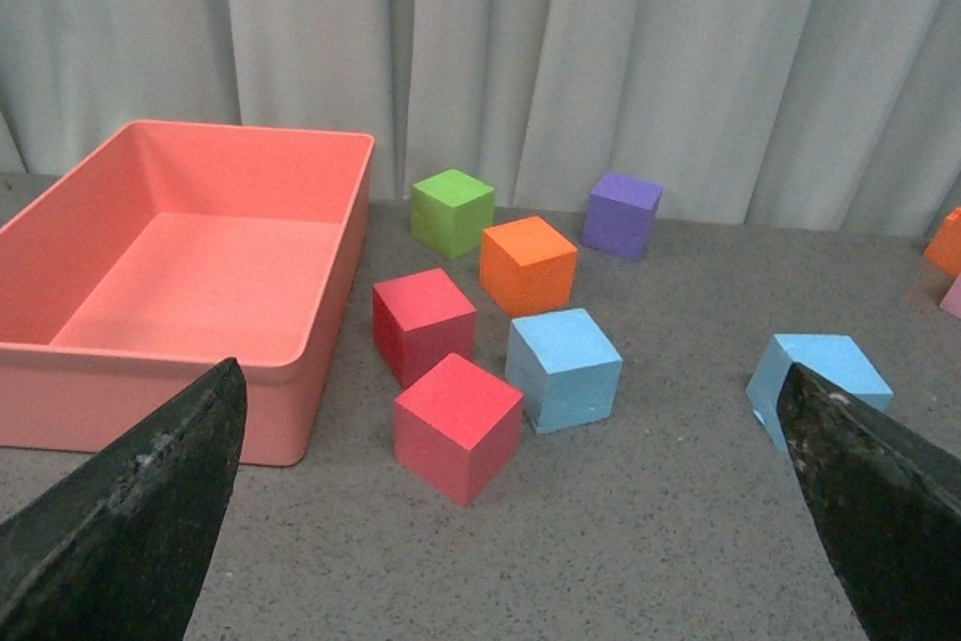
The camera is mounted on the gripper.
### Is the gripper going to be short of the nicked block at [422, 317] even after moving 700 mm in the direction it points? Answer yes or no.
No

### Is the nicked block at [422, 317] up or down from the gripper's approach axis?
It's down.

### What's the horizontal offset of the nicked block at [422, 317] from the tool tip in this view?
Around 2.8 cm left.

